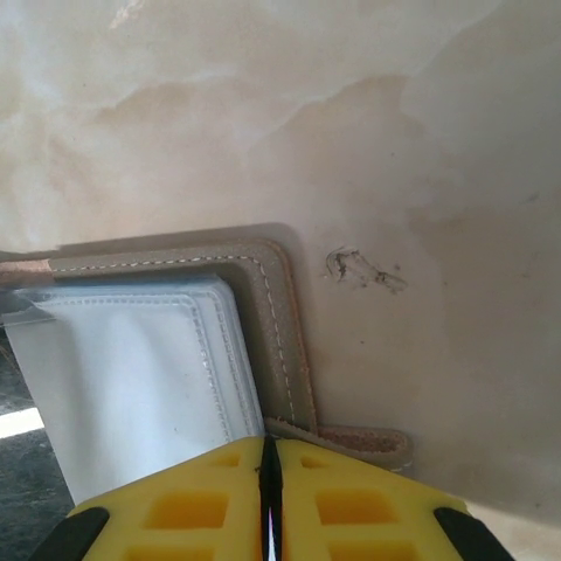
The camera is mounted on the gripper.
(1) What distance is the small scuff at pixel column 347, row 265 from the robot's fingertips?
A. 4.2 cm
B. 6.8 cm
C. 2.7 cm
D. 1.7 cm
Solution: A
